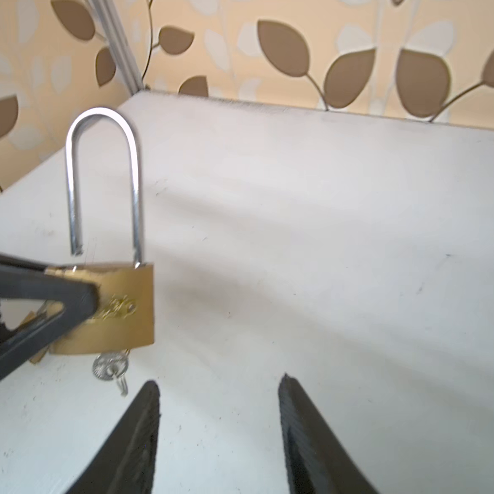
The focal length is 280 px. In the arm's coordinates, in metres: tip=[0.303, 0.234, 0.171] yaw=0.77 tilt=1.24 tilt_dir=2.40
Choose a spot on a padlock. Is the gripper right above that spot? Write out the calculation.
Padlock: pixel (118, 328)
Going straight down, the gripper lands at: (259, 465)
Offset right in the picture ≈ -0.062 m
Offset up in the picture ≈ 0.046 m
Picture right, in the arm's axes = (cos(yaw), sin(yaw)) = (cos(0.77), sin(0.77)) = (0.718, 0.696)
Picture up, in the arm's axes = (-sin(yaw), cos(yaw)) = (-0.696, 0.718)
Move = offset right · picture right + offset up · picture up = -0.062 · (0.718, 0.696) + 0.046 · (-0.696, 0.718) = (-0.077, -0.010) m
Goal = tip + move = (0.303, 0.234) + (-0.077, -0.010) = (0.226, 0.224) m
Length of the move = √((-0.077)² + (-0.010)²) = 0.078 m
Lined up (within 0.02 m)? 0.078 ≥ 0.02, so no
